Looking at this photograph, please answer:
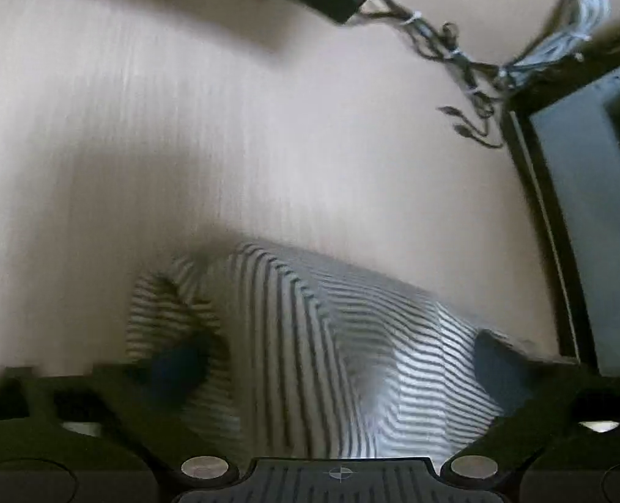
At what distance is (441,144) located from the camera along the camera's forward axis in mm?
388

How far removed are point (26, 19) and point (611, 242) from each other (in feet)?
1.65

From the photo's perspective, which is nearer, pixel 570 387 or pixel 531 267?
pixel 570 387

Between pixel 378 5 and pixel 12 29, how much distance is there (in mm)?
316

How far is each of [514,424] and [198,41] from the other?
0.26 m

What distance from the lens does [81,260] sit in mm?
171

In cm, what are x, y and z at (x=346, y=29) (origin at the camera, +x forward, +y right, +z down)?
(35.2, 2.9, -18.6)

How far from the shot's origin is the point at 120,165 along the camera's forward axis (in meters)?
0.19

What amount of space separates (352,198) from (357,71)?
0.397 ft

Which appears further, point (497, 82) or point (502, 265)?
point (497, 82)

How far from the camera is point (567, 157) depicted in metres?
0.43

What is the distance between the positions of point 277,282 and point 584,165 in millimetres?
415

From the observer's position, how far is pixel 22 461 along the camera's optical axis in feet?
0.18

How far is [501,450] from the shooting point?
0.06m

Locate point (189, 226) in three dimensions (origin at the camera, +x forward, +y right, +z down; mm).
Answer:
(209, -56, -11)

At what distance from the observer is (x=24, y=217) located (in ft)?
0.52

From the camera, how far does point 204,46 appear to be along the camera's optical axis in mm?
248

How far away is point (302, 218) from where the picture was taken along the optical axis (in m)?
0.26

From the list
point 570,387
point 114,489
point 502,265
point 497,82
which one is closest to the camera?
point 114,489

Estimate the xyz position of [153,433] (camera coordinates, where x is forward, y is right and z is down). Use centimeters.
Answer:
(7.2, -2.7, 3.2)

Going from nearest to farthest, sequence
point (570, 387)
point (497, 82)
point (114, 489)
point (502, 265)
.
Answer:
point (114, 489) < point (570, 387) < point (502, 265) < point (497, 82)

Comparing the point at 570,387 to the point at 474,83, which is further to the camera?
the point at 474,83

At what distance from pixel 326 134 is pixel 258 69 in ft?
0.20
